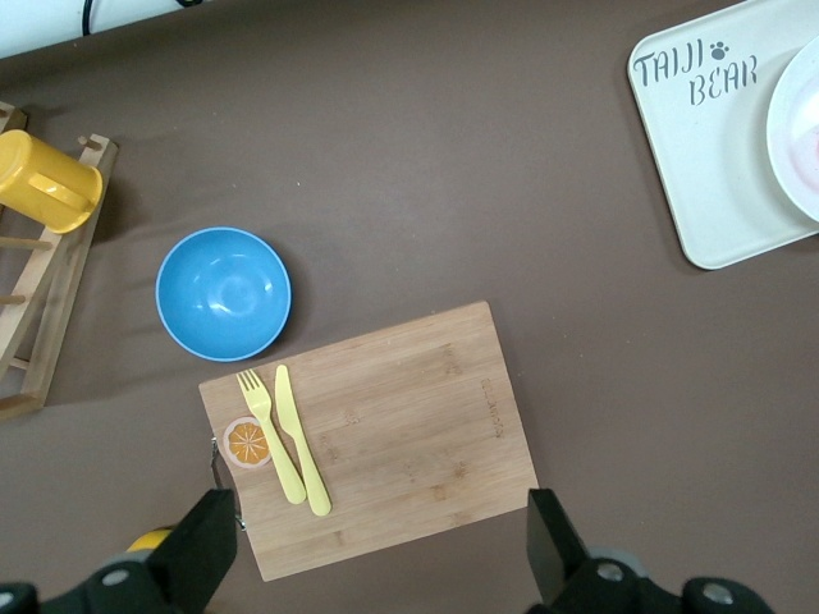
Q1. Which direction and how far sideways to align the fingertips with the yellow knife located at (286, 403), in inches? A rough figure will do.
A1. 5in to the left

Q2. What lateral offset do the fingertips have to make up to be aligned with the yellow plastic fork located at (257, 397), in inches? A rough figure will do.
A2. 6in to the left

Q3. Distance of the yellow knife located at (286, 403) from the lens, in inches? A rough figure will do.
A3. 21in

Q4. Should the TCP slide left or right to align with the orange located at (246, 444)?
A4. left

